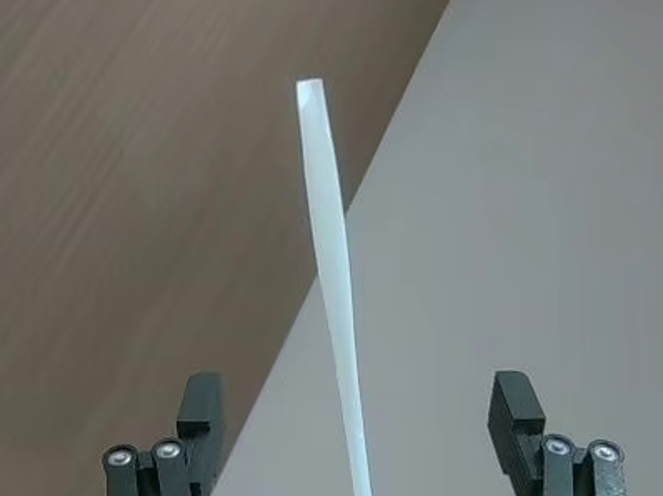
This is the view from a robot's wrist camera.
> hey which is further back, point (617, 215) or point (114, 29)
point (617, 215)
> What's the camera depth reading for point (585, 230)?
64.8 cm
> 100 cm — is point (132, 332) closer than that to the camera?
yep
